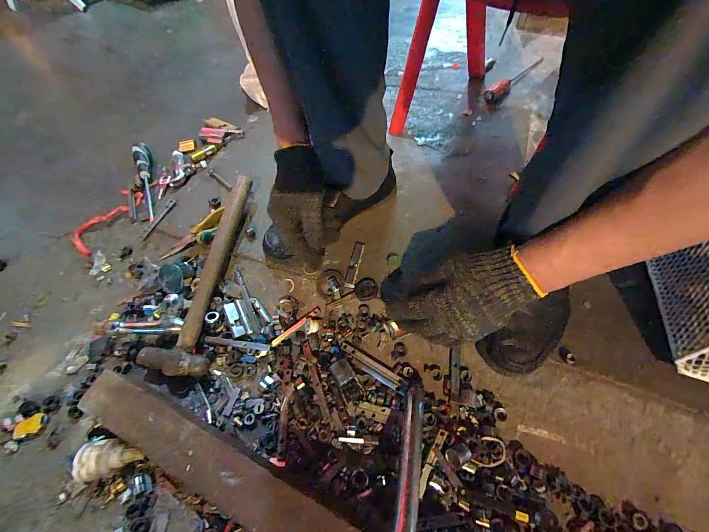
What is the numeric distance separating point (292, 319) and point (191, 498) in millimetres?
231

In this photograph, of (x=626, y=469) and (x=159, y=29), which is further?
(x=159, y=29)

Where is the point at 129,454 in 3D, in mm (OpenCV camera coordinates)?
(-265, 221, 356)

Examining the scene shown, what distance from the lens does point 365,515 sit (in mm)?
328

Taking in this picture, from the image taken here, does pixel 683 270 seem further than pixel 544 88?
No

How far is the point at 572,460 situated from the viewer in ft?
1.130

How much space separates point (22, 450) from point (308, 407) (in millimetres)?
364

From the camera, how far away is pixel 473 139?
2.073 ft

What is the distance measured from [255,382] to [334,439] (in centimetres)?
13.0

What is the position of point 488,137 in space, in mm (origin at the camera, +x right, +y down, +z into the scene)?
(279, -269, 637)

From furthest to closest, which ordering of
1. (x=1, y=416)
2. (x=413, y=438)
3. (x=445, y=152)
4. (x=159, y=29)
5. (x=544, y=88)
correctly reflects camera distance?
1. (x=159, y=29)
2. (x=544, y=88)
3. (x=445, y=152)
4. (x=1, y=416)
5. (x=413, y=438)

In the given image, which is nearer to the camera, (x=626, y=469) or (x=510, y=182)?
(x=626, y=469)

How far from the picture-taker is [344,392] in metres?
0.399

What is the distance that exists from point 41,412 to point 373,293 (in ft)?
1.548

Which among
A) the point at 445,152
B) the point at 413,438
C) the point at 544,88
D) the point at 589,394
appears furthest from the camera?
the point at 544,88

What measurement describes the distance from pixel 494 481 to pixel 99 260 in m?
0.675

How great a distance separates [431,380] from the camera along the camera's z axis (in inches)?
15.67

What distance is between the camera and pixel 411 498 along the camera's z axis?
11.48 inches

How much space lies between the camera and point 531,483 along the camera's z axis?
1.105 feet

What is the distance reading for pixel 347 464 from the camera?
35.6 cm

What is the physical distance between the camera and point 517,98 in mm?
716

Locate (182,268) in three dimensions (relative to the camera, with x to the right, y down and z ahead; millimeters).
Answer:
(-278, 5, 489)

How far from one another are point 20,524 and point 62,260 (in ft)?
1.265
